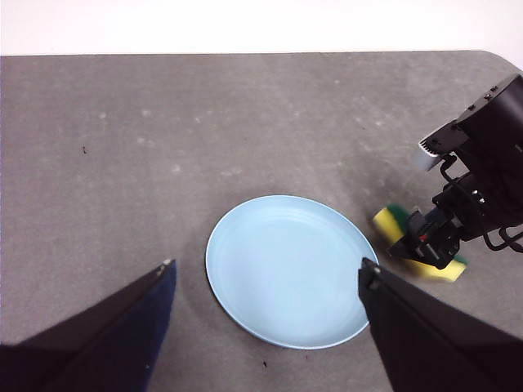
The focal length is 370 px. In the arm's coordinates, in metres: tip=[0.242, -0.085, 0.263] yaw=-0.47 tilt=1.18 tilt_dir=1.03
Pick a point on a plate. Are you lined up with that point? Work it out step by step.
Plate: at (286, 270)
Spot straight below the gripper: below the image
Gap right in the image ≈ 0.060 m
Gap up in the image ≈ 0.178 m
Image right, in the arm's axes = (cos(yaw), sin(yaw)) = (cos(-0.47), sin(-0.47)) = (0.892, -0.453)
Image up, in the arm's axes = (-sin(yaw), cos(yaw)) = (0.453, 0.892)
Move = gap right · image right + gap up · image up = 0.060 · (0.892, -0.453) + 0.178 · (0.453, 0.892) = (0.134, 0.132) m
Goal = tip + move = (0.242, -0.085) + (0.134, 0.132) = (0.376, 0.047) m
Length of the move = √(0.134² + 0.132²) = 0.188 m
Lined up (within 0.02 m)? 0.188 ≥ 0.02, so no
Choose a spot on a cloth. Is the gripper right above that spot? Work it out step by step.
Cloth: at (391, 223)
Spot straight below the gripper: below the image
Gap right in the image ≈ 0.190 m
Gap up in the image ≈ 0.239 m
Image right, in the arm's axes = (cos(yaw), sin(yaw)) = (cos(-0.47), sin(-0.47)) = (0.892, -0.453)
Image up, in the arm's axes = (-sin(yaw), cos(yaw)) = (0.453, 0.892)
Move = gap right · image right + gap up · image up = 0.190 · (0.892, -0.453) + 0.239 · (0.453, 0.892) = (0.278, 0.127) m
Goal = tip + move = (0.242, -0.085) + (0.278, 0.127) = (0.520, 0.042) m
Length of the move = √(0.278² + 0.127²) = 0.306 m
Lined up (within 0.02 m)? 0.306 ≥ 0.02, so no
